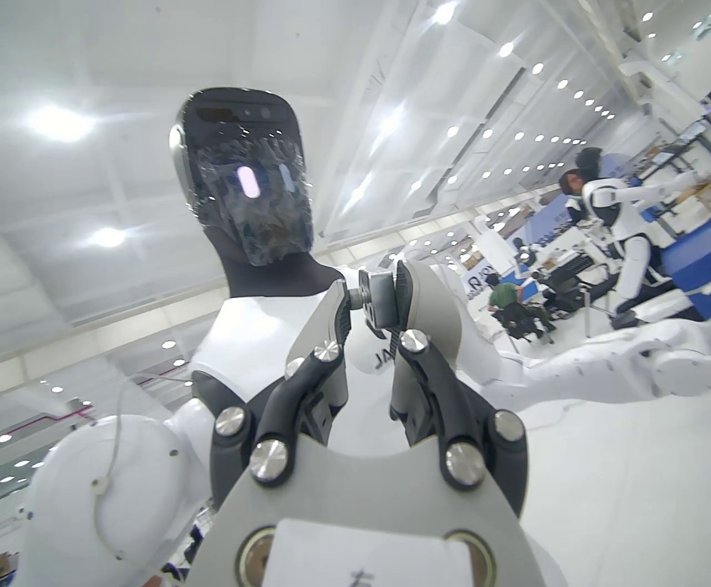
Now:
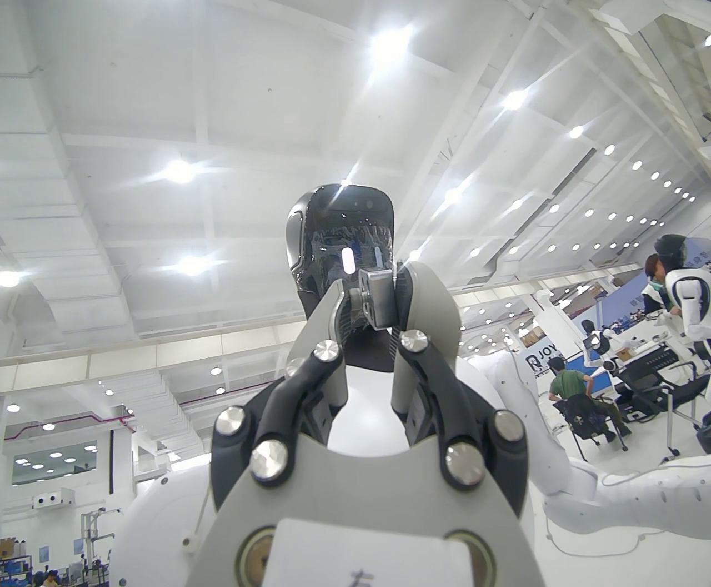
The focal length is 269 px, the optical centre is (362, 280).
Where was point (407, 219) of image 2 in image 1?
[345, 155]
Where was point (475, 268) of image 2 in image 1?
[417, 201]
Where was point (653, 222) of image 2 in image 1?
[575, 141]
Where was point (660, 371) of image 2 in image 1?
[578, 274]
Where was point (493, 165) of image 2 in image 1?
[426, 89]
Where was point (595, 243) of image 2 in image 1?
[525, 166]
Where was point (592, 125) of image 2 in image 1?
[521, 42]
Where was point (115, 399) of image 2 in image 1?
[66, 395]
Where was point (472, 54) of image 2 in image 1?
out of view
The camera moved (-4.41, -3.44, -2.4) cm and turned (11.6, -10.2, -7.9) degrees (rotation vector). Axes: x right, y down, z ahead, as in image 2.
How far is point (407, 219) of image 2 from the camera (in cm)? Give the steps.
Match in image 1: (345, 155)
Lens distortion: small
Without the rotation = (345, 155) rotated by (-11.6, 10.2, 7.9) degrees = (405, 218)
Parallax in x = 405 − 407 = -2 px, too small to triangulate
Depth ≈ 439.8 cm
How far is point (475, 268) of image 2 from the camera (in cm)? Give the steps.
Match in image 1: (417, 201)
Lens distortion: small
Without the rotation = (417, 201) rotated by (-11.6, 10.2, 7.9) degrees = (473, 266)
Parallax in x = 473 − 475 = -2 px, too small to triangulate
Depth ≈ 612.5 cm
